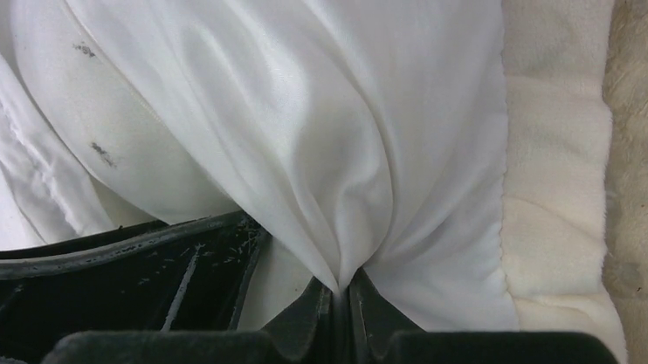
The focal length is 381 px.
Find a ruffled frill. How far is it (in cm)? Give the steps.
Position in the image: (551, 174)
Edges: (503, 188), (603, 185)
Size in the image = √((603 − 503)² + (188 − 185)²) = 100 px
True size ≈ 3.7 cm
Distance = focal length × true size / size in the image = 381 × 3.7 / 100 = 14.1 cm
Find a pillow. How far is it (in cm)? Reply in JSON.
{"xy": [83, 105], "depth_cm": 16.6}
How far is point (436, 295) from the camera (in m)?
0.151
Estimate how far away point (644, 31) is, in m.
0.143
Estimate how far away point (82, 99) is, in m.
0.165
